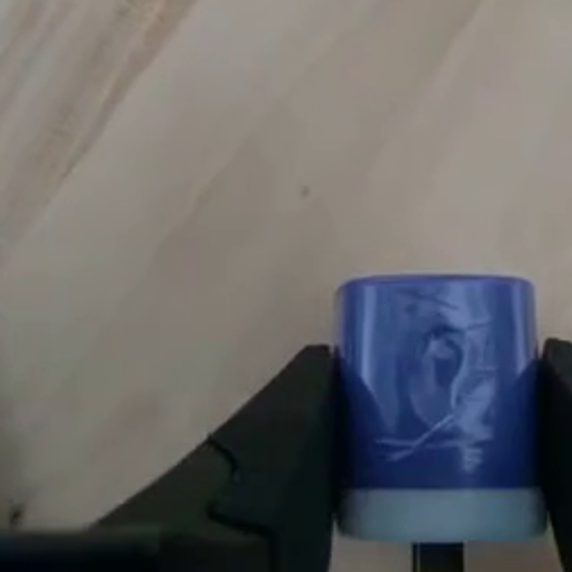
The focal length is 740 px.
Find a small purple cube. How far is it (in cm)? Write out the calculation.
Position in the image: (434, 396)
Edges: (442, 275), (442, 541)
Size in pixels = 541 - 275 = 266 px
True size ~ 3.2 cm
Depth = focal length * true size / size in pixels = 740 * 3.2 / 266 = 8.9 cm
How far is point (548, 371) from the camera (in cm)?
9.6
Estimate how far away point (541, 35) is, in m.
0.134
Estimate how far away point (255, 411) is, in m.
0.082
